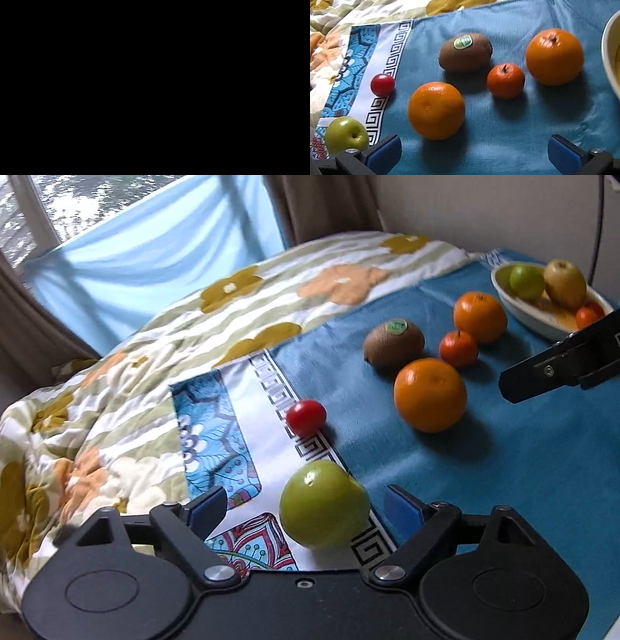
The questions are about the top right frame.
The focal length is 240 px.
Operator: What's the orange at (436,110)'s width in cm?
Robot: About 5.8 centimetres.
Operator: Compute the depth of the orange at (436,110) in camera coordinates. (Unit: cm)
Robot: About 21.9 centimetres.
